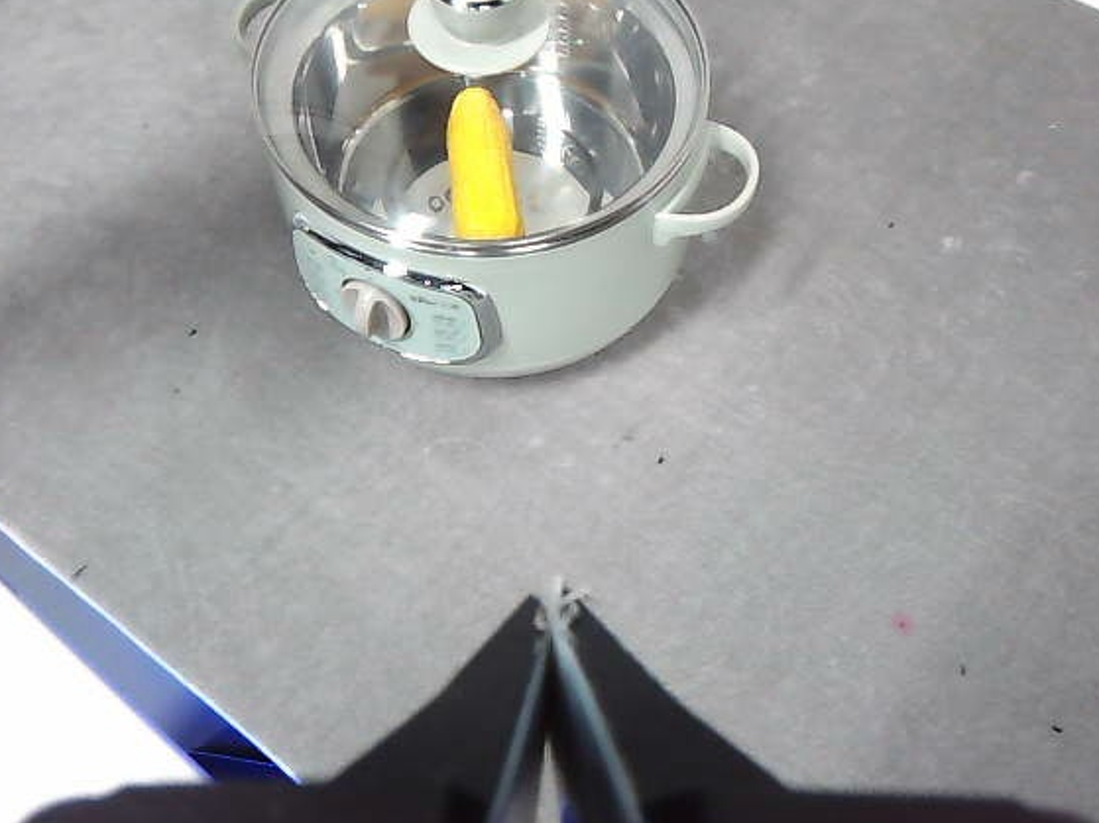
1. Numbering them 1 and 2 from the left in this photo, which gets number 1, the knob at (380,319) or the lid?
the knob
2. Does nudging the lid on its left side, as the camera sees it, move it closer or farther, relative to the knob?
farther
